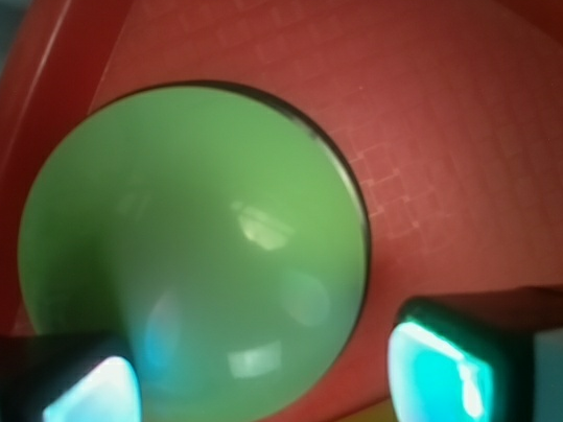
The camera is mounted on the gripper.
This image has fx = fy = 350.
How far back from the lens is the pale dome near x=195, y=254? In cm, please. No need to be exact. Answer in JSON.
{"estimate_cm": 6}
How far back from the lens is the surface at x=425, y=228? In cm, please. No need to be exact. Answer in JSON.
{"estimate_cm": 10}
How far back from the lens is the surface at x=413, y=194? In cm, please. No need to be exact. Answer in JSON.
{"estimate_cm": 10}
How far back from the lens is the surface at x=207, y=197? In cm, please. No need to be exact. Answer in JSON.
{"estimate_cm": 6}
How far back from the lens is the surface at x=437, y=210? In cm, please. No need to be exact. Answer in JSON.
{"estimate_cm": 10}
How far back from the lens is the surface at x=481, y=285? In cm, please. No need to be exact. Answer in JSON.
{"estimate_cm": 10}
